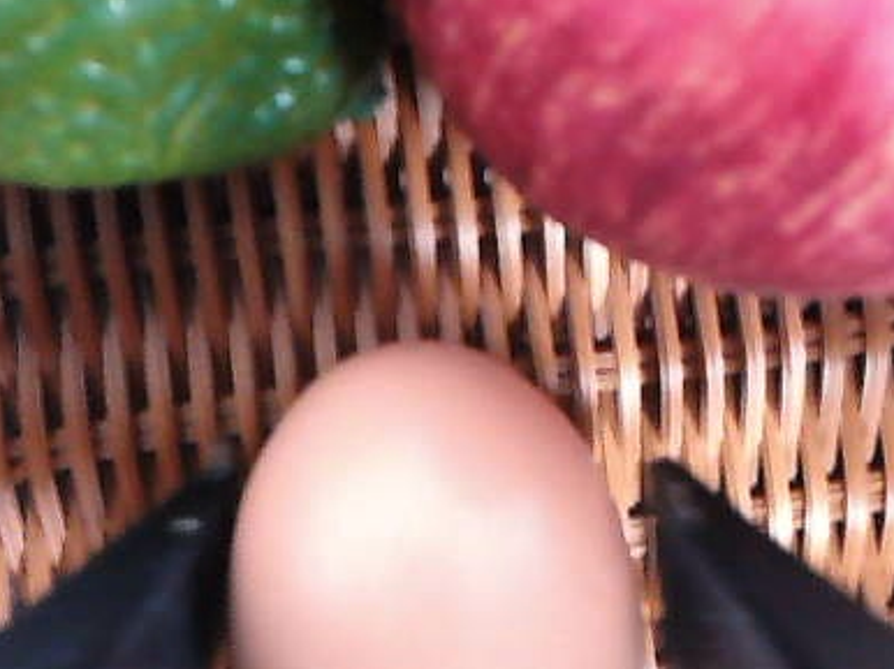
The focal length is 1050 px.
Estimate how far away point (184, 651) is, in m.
0.101
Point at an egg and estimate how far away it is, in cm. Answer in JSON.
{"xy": [438, 616], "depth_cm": 9.4}
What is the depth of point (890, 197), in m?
0.060
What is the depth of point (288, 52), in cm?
8.8
